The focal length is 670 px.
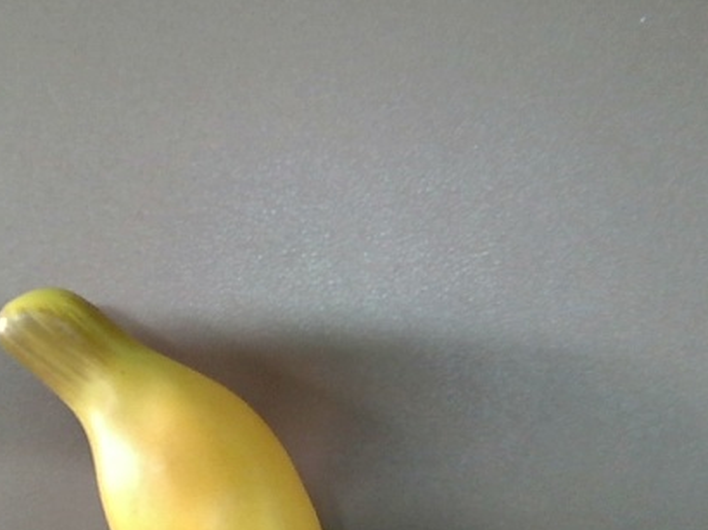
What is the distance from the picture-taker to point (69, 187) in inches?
5.74

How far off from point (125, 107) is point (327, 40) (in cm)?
4.7

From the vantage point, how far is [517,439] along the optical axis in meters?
0.149

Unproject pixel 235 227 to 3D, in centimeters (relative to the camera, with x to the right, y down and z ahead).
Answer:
(-2.6, -0.8, 14.8)

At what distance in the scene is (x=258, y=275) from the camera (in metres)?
0.148

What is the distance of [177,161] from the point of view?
14.8cm

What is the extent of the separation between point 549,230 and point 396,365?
0.147 ft

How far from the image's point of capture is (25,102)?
14.7 centimetres

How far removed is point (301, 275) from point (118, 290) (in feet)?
0.135

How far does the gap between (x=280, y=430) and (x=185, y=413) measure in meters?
0.035

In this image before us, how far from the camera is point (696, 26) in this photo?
15.8 centimetres

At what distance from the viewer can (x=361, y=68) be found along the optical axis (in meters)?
0.152

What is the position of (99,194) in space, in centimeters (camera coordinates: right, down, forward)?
(-5.7, -1.6, 14.6)

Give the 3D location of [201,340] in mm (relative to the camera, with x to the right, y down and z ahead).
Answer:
(-34, 17, 146)

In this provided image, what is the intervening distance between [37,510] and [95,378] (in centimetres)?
4.8

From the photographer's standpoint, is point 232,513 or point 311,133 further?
point 311,133

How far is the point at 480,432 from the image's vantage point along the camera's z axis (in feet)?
0.487

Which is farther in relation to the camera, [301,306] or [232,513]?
[301,306]

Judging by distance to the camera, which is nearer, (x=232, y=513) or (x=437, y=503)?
(x=232, y=513)

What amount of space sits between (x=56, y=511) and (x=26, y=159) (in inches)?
3.14

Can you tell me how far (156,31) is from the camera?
5.89 inches
